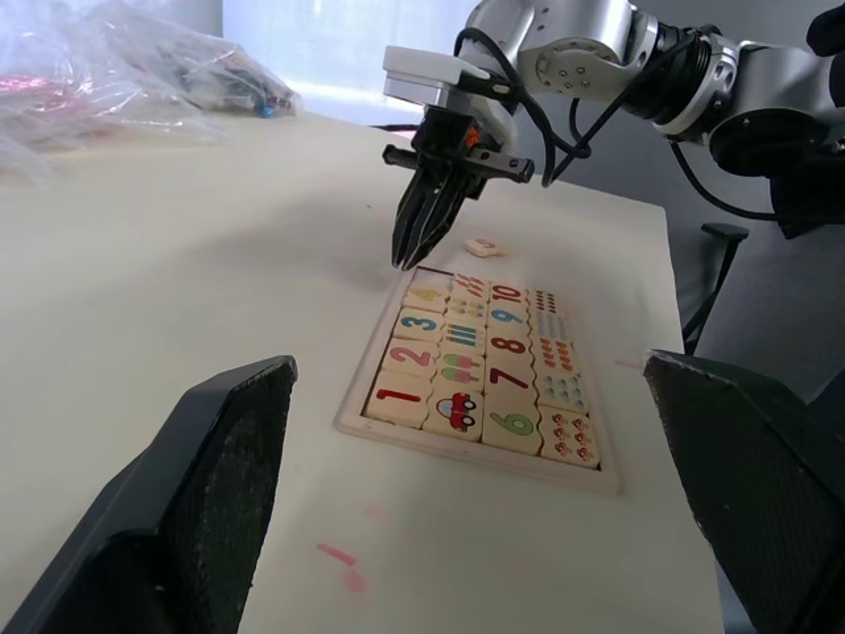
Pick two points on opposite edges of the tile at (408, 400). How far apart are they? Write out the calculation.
Real size ≈ 2.6 cm
Edge pixels: (373, 392), (427, 405)
Size in the image = √((427 − 373)² + (405 − 392)²) = 56 px
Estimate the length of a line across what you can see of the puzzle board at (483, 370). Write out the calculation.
Real size ≈ 12.8 cm
Edge pixels: (370, 343), (596, 397)
Size in the image = √((596 − 370)² + (397 − 343)²) = 232 px
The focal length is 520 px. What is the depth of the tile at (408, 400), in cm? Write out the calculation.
Depth = focal length × real size / size in the image = 520 × 2.6 / 56 = 24.1 cm
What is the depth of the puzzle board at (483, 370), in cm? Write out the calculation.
Depth = focal length × real size / size in the image = 520 × 12.8 / 232 = 28.7 cm
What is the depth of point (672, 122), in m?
0.36
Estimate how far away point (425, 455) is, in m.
0.22
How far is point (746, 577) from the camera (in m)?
0.07
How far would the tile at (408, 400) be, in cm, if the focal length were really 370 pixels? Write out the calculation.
Depth = focal length × real size / size in the image = 370 × 2.6 / 56 = 17.2 cm
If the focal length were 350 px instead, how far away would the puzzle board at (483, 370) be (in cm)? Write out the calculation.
Depth = focal length × real size / size in the image = 350 × 12.8 / 232 = 19.3 cm
